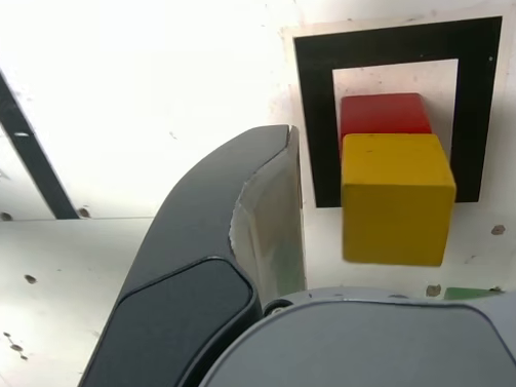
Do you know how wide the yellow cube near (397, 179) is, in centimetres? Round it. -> 4 cm
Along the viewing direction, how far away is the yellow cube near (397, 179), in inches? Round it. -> 6 in
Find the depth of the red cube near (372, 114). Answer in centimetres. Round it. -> 19 cm
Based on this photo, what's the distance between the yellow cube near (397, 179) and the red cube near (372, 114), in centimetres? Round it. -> 5 cm
